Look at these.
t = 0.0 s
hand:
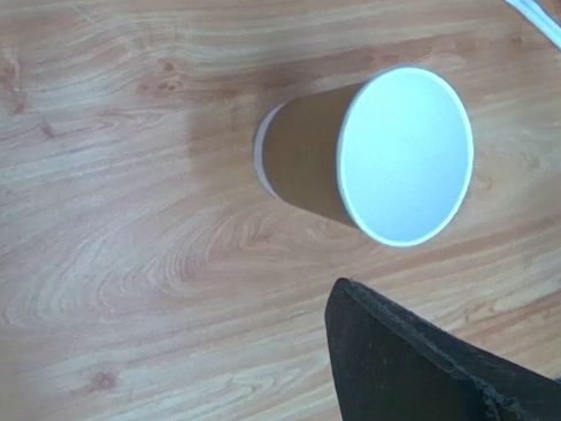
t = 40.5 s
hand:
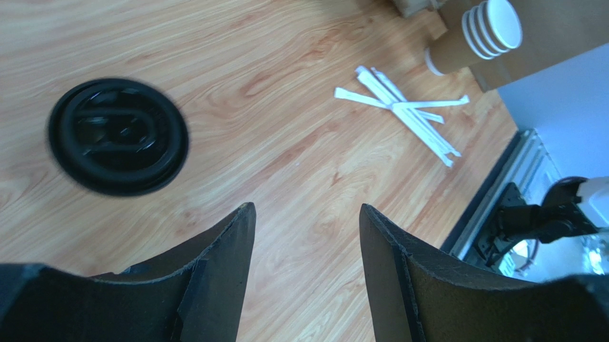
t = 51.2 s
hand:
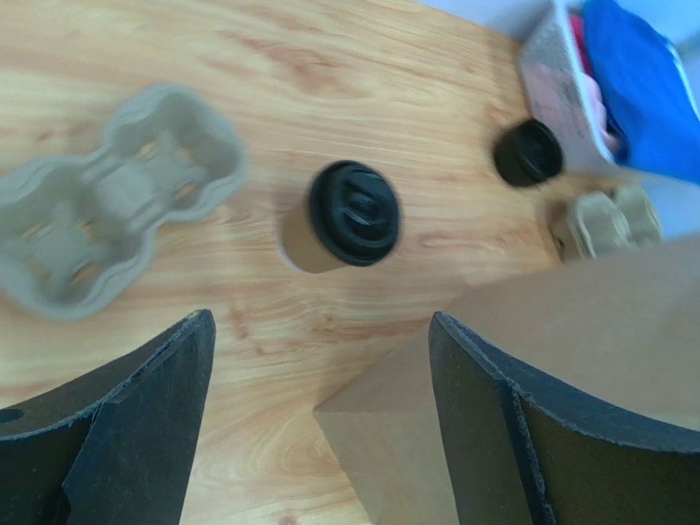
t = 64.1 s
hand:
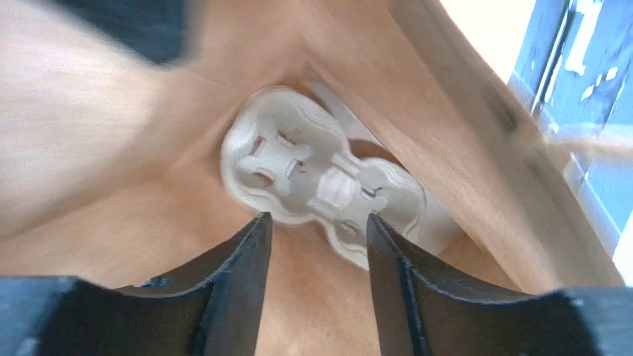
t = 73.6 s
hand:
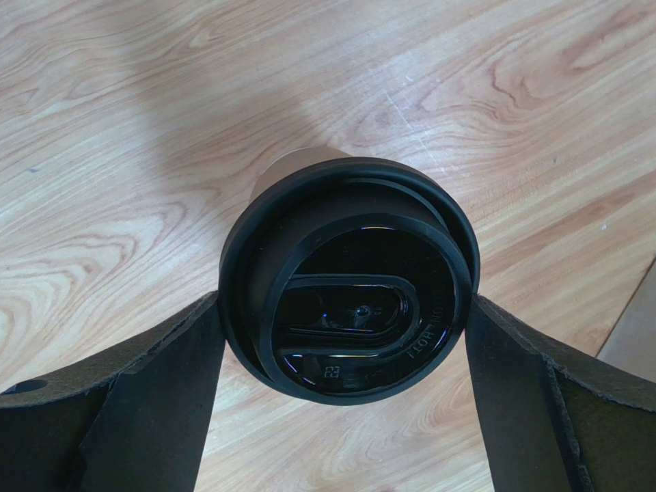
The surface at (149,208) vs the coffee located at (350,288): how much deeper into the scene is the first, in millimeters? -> 84 mm
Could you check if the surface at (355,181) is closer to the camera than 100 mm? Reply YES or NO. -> NO
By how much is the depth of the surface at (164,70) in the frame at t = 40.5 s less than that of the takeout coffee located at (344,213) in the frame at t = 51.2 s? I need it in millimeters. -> 51 mm
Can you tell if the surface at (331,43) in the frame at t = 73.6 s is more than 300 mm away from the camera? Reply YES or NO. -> NO
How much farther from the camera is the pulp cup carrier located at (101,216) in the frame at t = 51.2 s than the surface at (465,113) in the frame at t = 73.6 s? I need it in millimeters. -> 133 mm
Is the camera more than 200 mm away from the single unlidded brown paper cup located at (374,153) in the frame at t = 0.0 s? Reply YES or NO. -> YES
